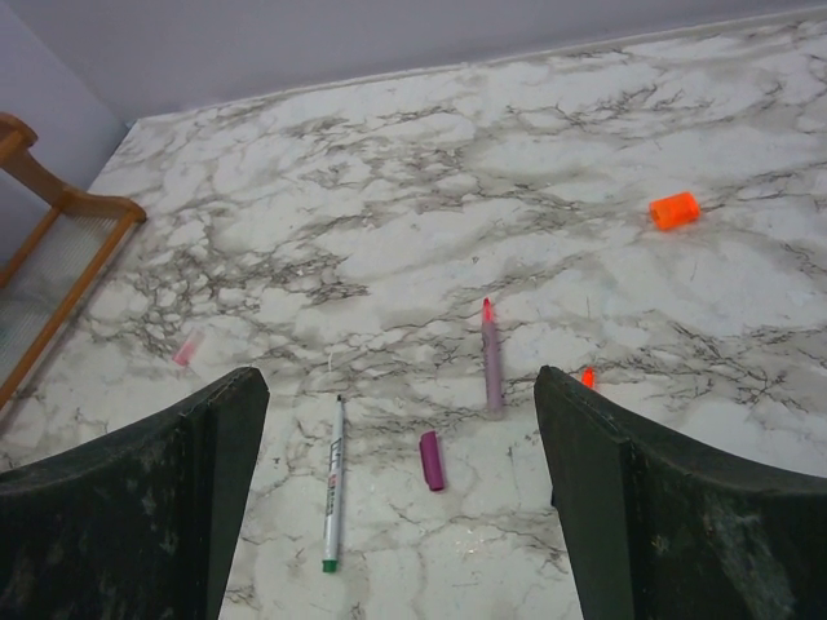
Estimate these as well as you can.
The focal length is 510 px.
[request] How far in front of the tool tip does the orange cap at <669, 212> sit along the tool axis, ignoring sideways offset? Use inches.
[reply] 9.5 in
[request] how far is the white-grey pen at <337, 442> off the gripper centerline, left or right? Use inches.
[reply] 2.2 in left
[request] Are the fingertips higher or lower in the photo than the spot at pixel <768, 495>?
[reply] higher
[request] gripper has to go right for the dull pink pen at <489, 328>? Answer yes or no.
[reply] yes
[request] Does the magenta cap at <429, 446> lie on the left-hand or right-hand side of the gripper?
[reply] right
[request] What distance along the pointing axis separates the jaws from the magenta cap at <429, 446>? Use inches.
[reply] 3.4 in
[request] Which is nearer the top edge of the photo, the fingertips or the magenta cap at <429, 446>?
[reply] the fingertips
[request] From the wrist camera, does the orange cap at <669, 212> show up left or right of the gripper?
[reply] right
